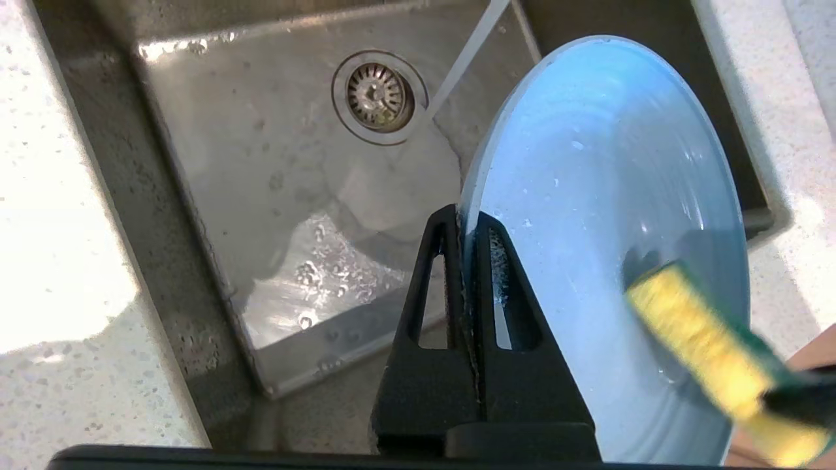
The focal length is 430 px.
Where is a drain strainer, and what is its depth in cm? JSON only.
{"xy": [379, 90], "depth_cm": 49.7}
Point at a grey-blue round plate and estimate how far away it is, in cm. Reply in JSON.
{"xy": [599, 175], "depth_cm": 18.9}
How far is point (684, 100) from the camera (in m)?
0.191
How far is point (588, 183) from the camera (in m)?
0.185
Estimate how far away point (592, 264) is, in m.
0.188
